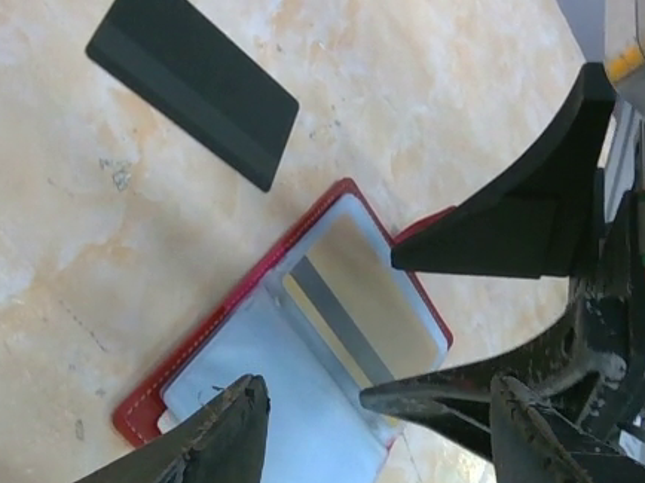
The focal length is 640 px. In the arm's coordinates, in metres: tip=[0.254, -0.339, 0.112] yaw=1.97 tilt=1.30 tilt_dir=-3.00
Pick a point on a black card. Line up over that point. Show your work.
Black card: pixel (164, 49)
Where the gripper would land: (172, 435)
Gap right in the image ≈ -0.024 m
Gap up in the image ≈ 0.144 m
Image right, in the arm's axes = (cos(yaw), sin(yaw)) = (cos(1.97), sin(1.97)) = (-0.389, 0.921)
Image up, in the arm's axes = (-sin(yaw), cos(yaw)) = (-0.921, -0.389)
Move = gap right × image right + gap up × image up = -0.024 × (-0.389, 0.921) + 0.144 × (-0.921, -0.389) = (-0.123, -0.078) m
New position = tip + move = (0.254, -0.339) + (-0.123, -0.078) = (0.131, -0.417) m
Length of the move = √((-0.123)² + (-0.078)²) = 0.146 m
Already lined up (within 0.02 m)? 0.146 ≥ 0.02, so no
